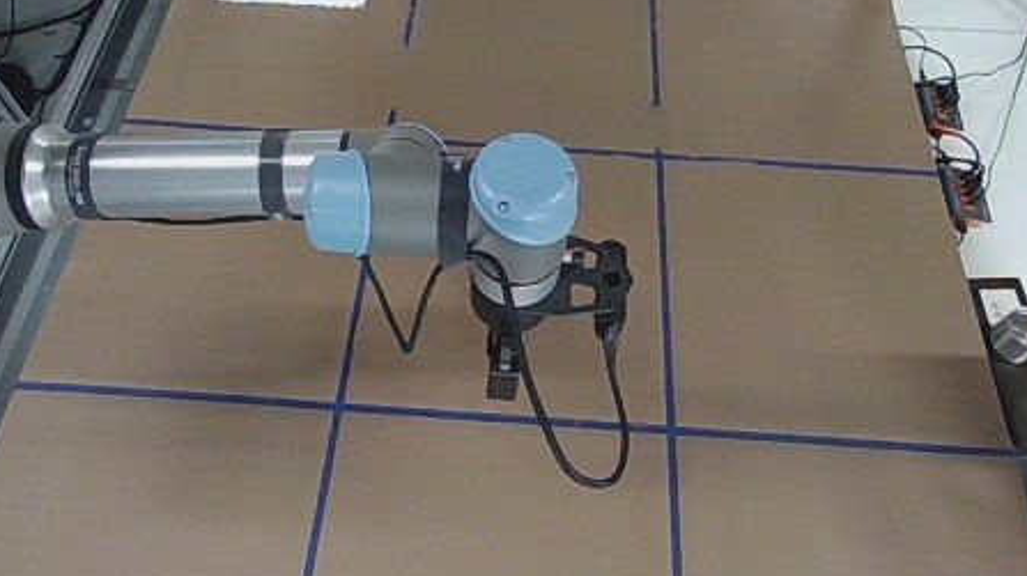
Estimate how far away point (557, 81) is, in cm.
131.8
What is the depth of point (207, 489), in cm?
96.8
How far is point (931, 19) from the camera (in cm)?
155.2
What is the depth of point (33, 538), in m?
0.940
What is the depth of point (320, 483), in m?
0.975
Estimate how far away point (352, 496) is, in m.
0.965
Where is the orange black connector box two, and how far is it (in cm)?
(961, 177), 129.5 cm
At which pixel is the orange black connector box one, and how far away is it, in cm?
(938, 97), 138.5 cm
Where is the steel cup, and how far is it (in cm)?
(1021, 336), 108.9 cm
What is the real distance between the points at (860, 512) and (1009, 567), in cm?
15.8
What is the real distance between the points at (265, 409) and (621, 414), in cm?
42.9
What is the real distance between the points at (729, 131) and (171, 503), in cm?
89.2
